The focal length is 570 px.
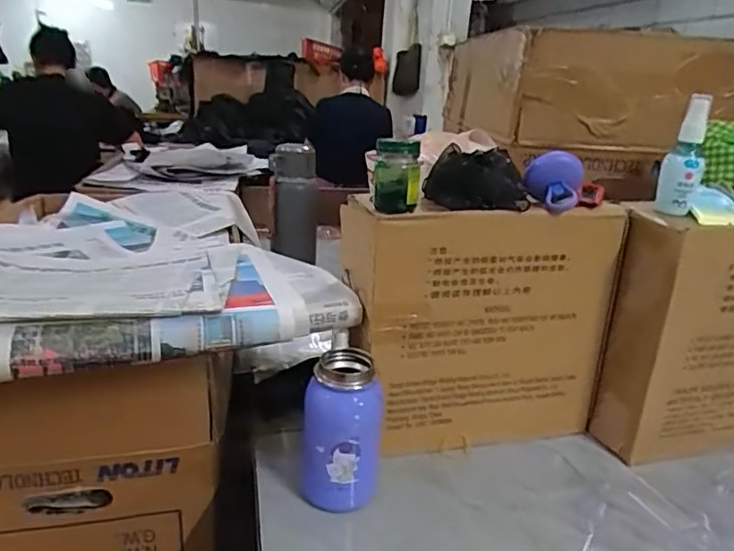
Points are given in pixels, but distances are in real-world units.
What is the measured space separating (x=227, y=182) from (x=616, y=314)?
3.190 feet

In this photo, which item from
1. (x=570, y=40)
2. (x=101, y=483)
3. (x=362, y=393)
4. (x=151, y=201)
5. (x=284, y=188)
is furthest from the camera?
(x=151, y=201)

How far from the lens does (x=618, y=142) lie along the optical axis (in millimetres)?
803

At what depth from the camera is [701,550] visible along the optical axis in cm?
51.5

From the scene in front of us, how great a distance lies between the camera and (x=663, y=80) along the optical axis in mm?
796

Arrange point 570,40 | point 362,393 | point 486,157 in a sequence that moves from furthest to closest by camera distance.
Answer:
point 570,40 > point 486,157 > point 362,393

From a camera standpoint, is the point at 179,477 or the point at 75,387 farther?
the point at 179,477

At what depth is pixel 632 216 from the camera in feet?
2.038

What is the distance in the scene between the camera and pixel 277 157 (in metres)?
1.009

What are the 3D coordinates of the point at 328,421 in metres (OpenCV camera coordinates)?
(-0.035, 0.133, 0.520)

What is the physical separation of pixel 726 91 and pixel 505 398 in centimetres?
53.9

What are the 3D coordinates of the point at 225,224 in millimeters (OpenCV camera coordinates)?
(-240, -87, 971)

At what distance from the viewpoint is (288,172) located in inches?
39.42

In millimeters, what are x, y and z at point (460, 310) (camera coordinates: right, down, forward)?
(98, 37, 599)

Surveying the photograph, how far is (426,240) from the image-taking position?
1.834 ft

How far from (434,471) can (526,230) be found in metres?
0.271

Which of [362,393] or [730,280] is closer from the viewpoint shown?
[362,393]

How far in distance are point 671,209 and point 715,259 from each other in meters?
0.073

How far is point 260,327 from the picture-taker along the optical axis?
552mm

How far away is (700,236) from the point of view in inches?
22.30

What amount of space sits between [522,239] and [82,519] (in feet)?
1.895

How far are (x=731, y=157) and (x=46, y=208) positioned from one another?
1121 millimetres

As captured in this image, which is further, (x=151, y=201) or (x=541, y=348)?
(x=151, y=201)
